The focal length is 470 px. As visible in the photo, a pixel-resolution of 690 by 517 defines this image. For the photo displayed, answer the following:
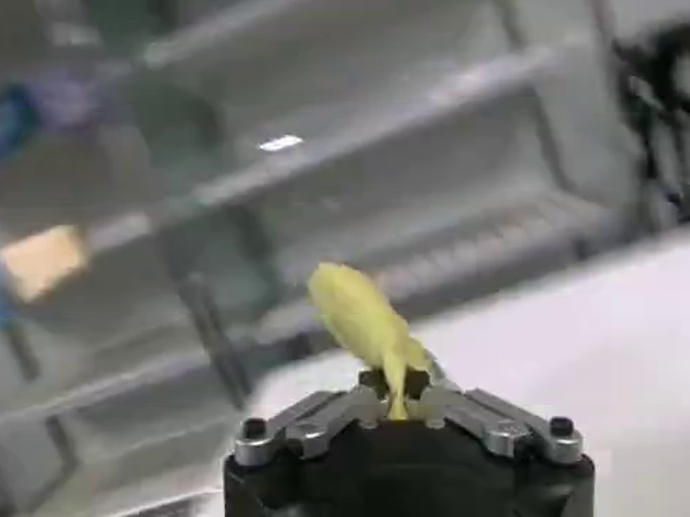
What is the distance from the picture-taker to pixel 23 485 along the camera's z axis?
1772 millimetres

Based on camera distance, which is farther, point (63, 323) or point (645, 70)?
point (63, 323)

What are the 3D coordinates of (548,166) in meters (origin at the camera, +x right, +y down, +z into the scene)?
(0.598, -0.269, 1.333)

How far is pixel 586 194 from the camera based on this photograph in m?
1.14

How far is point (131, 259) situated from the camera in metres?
1.53

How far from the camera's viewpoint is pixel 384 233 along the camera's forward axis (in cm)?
143.2

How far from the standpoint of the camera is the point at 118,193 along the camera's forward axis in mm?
1479

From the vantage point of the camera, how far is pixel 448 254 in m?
1.12

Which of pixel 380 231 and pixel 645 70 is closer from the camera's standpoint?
pixel 645 70

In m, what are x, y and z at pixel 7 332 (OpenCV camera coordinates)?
(-1.167, 0.256, 1.644)

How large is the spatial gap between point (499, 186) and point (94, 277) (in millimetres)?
1332

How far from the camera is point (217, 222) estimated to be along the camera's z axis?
49.74 inches

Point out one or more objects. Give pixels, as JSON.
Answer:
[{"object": "yellow cloth", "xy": [367, 326]}]

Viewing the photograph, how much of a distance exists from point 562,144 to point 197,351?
1096mm

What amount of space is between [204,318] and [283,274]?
1.520ft

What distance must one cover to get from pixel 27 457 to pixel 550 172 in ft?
6.81

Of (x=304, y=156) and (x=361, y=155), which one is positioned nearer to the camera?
(x=304, y=156)

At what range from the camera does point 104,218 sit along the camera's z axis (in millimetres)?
1517
